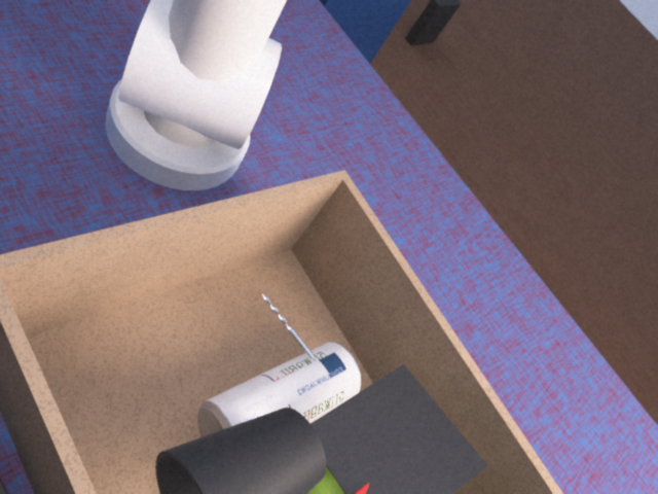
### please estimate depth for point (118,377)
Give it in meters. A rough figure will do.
The camera is 0.47 m from point (118,377).

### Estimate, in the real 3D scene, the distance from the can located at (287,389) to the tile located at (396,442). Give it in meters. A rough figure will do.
Around 0.09 m, point to point.

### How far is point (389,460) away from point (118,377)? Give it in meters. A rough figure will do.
Straight line: 0.22 m.

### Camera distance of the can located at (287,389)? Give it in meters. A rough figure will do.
Depth: 0.47 m.

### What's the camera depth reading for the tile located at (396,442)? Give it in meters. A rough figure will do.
0.44 m.

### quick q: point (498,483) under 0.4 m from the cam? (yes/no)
No.

